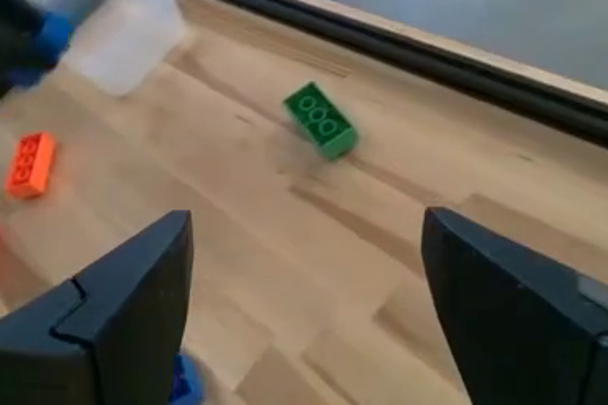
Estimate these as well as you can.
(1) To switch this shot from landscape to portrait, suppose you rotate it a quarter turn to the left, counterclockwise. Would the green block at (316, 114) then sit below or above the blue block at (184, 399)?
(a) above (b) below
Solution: (a) above
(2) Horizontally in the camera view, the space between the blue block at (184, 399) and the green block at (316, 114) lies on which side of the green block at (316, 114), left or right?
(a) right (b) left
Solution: (b) left
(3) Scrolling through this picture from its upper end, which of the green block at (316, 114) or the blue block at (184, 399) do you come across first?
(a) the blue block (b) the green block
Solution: (b) the green block
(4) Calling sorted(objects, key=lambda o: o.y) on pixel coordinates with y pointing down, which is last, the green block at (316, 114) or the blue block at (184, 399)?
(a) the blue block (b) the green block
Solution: (a) the blue block
